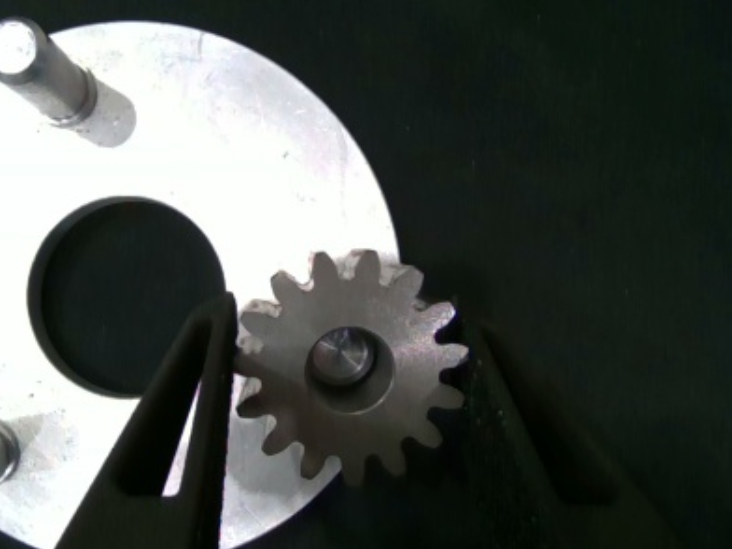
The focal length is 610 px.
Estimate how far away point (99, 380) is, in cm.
15.7
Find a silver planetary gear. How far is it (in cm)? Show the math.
Position in the image: (346, 357)
Edge pixels: (342, 470), (359, 251)
Span in the image = √((359 - 342)² + (470 - 251)²) = 220 px
Real span ≈ 4.2 cm
Distance from the camera = focal length × real span / span in the image = 610 × 4.2 / 220 = 11.6 cm
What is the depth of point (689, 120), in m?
0.151
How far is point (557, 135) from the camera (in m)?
0.152
